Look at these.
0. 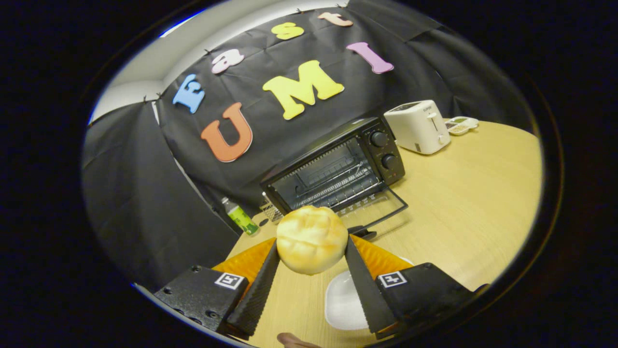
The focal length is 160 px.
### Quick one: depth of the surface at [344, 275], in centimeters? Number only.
20.6

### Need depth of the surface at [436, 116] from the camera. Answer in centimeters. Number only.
30.2

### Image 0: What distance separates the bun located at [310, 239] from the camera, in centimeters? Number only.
11.9

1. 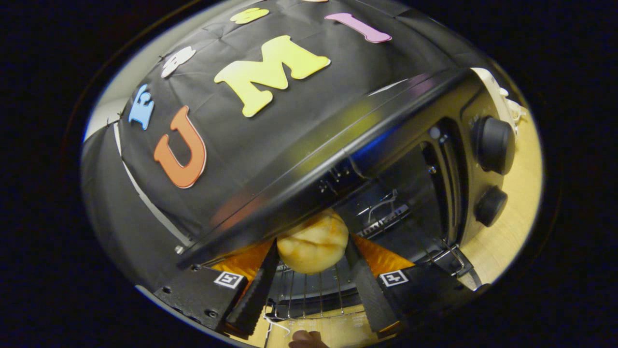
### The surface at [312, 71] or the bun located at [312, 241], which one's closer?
bun located at [312, 241]

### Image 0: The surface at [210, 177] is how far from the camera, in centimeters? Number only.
80.6

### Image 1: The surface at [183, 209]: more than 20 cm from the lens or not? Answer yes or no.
yes

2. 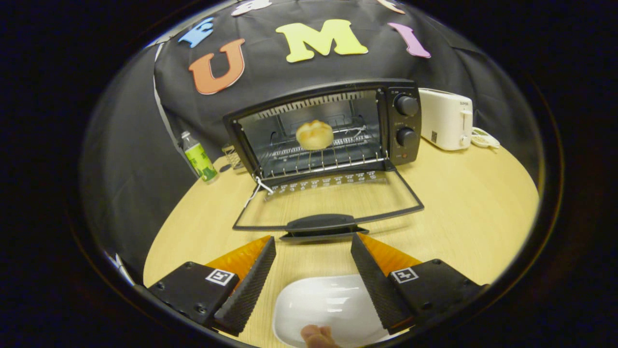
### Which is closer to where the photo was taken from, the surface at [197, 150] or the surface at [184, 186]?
surface at [197, 150]

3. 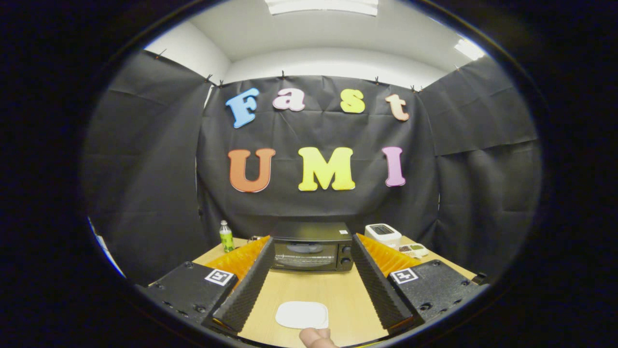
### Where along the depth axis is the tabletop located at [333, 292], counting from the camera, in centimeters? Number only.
40.0

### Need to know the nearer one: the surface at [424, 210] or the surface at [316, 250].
surface at [316, 250]

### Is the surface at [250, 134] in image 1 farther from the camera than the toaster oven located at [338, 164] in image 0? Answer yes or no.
no

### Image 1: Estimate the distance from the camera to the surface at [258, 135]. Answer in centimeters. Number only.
42.4

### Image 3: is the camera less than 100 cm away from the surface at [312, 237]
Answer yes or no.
yes

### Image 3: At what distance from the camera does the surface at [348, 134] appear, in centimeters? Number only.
102.7

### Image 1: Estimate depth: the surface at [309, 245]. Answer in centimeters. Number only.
11.4

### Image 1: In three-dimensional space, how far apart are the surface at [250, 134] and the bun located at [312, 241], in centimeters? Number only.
41.9

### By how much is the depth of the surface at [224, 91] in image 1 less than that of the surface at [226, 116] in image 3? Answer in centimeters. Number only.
60.0

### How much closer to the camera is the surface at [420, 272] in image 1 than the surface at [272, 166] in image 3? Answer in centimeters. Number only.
90.8

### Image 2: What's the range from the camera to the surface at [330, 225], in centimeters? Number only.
16.9

